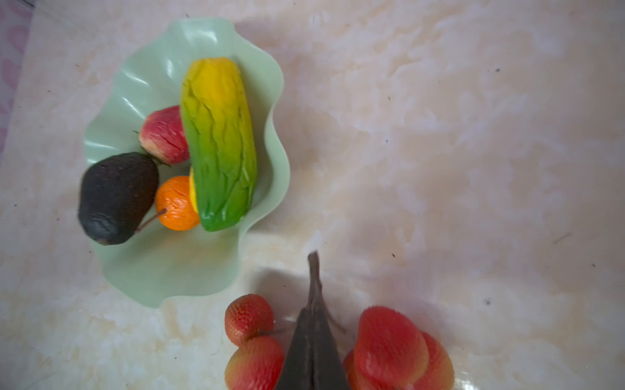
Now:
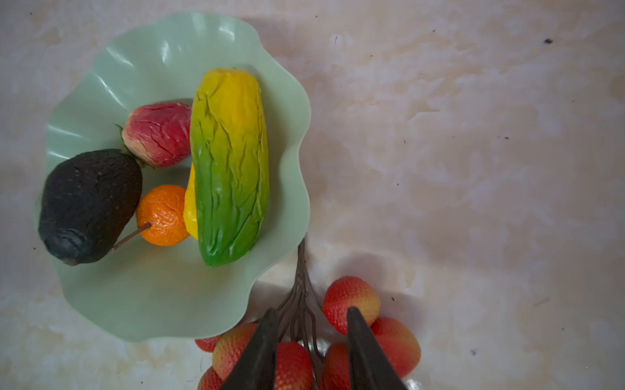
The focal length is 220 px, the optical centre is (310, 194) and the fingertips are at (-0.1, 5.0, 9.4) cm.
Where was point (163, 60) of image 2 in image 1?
[169, 75]
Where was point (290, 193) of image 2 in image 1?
[273, 158]
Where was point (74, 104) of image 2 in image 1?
[103, 120]
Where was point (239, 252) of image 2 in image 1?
[232, 216]
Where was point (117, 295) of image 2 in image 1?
[143, 270]
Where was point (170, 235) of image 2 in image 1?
[183, 218]
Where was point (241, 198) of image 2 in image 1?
[226, 165]
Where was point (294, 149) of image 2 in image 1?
[270, 115]
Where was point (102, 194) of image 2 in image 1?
[123, 184]
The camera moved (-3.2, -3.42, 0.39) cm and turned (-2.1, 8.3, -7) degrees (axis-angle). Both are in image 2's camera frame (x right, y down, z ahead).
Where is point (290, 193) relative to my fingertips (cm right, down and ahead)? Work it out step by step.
Match in image 1: (273, 158)
Lens distortion: small
Without the rotation = (273, 158) rotated by (2.1, -8.3, 7) degrees = (244, 142)
Shift in y = 142 − 193 = -51 px
Pixels from centre = 142 − 194 = -52 px
Depth = (focal length × move down − pixels from centre × move ahead) ÷ shift = (220 × (-3.42) − (-52) × 0.39) ÷ (-51) = (-752.4 − (-20.28)) ÷ (-51) = -732.12 ÷ (-51) = 14.4 cm
Right of the camera = (x − centre x) × depth ÷ focal length = (290 − 310) × 14.4 ÷ 220 = -1.3 cm
Down from the camera = (y − centre y) × depth ÷ focal length = (193 − 194) × 14.4 ÷ 220 = -0.1 cm
Offset = (right, down, depth) − fingertips = (-1.3, -0.1, 14.4) − (-0.1, 5.0, 9.4) = (-1.2, -5.1, 5.0) cm
Between the fingers? no
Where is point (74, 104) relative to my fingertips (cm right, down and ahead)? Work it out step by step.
Match in image 1: (103, 120)
Lens distortion: small
Without the rotation = (103, 120) rotated by (2.1, -8.3, 7) degrees = (42, 66)
Shift in y = 66 − 104 = -38 px
Pixels from centre = 66 − 194 = -128 px
Depth = (focal length × move down − pixels from centre × move ahead) ÷ shift = (220 × (-3.42) − (-128) × 0.39) ÷ (-38) = (-752.4 − (-49.92)) ÷ (-38) = -702.48 ÷ (-38) = 18.5 cm
Right of the camera ≈ -20.0 cm
Down from the camera ≈ -7.2 cm
Offset = (right, down, depth) − fingertips = (-20.0, -7.2, 18.5) − (-0.1, 5.0, 9.4) = (-19.9, -12.2, 9.1) cm
Between the fingers? no
